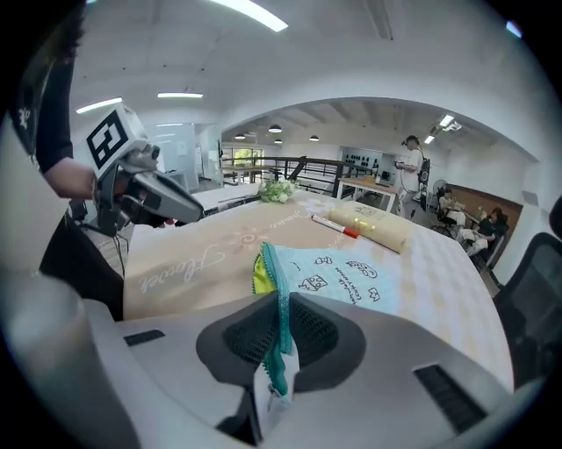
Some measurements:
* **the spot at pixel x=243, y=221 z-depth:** 14.8 inches
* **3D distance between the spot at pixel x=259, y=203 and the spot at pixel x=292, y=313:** 18.9 inches
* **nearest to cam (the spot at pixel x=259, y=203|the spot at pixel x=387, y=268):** the spot at pixel x=387, y=268
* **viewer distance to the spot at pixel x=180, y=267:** 7.8 inches
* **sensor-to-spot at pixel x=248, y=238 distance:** 11.7 inches
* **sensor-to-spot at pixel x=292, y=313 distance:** 3.7 inches
